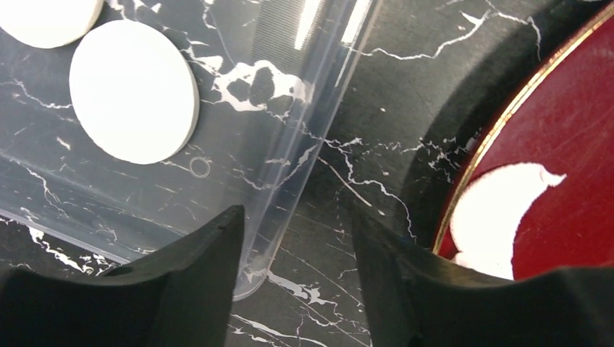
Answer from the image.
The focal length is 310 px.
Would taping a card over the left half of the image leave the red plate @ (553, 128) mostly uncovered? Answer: yes
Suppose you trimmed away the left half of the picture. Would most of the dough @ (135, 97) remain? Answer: no
